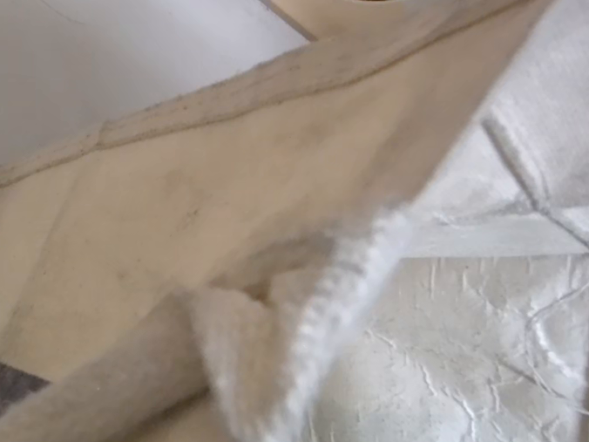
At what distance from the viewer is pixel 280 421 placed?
0.245 feet

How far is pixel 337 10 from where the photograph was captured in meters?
0.708

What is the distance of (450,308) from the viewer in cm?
28.0

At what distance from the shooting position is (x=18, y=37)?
36.8 cm

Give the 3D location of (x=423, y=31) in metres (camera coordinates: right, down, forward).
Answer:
(0.019, -0.029, 0.113)

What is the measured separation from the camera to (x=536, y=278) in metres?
0.263

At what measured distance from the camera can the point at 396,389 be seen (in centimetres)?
29.6

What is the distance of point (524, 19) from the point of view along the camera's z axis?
103mm

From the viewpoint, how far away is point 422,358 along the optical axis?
0.962 ft

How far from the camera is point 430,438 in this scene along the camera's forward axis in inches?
11.78
